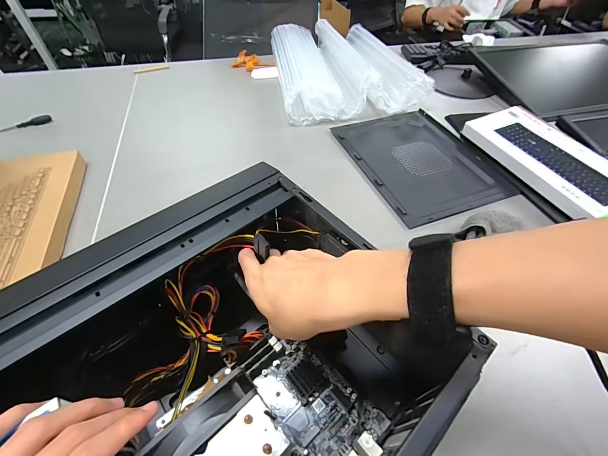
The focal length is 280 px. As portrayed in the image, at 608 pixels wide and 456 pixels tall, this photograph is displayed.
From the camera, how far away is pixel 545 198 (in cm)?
52.6

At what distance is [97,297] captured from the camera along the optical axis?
239 millimetres

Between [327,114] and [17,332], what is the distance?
0.673 metres

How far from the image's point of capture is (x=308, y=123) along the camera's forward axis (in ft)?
2.342

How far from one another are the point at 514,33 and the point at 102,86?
1.809 m

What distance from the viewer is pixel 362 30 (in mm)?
968

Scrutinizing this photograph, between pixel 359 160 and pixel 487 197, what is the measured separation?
257mm

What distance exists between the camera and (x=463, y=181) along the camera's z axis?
0.590m

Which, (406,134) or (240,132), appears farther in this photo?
(240,132)

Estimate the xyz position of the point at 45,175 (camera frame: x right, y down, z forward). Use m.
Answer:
(-0.469, -0.095, 0.517)

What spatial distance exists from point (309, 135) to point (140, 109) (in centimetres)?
46.0

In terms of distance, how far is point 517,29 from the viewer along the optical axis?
1.314 m

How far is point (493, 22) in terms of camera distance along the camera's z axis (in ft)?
4.458

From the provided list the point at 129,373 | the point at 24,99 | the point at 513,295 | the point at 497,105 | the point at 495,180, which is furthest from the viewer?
the point at 24,99

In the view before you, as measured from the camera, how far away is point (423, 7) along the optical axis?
1416mm

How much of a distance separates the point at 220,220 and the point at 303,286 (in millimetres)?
138

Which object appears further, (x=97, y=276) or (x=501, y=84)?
(x=501, y=84)

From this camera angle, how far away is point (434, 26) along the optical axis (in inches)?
56.53

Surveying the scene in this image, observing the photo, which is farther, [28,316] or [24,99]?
[24,99]

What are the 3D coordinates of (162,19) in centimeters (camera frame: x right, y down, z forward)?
(-78.2, -115.1, 157.3)

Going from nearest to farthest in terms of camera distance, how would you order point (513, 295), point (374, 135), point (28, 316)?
point (513, 295) < point (28, 316) < point (374, 135)

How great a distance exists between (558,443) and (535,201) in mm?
398

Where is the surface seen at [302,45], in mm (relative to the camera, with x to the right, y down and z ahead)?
(-4, -524, 819)
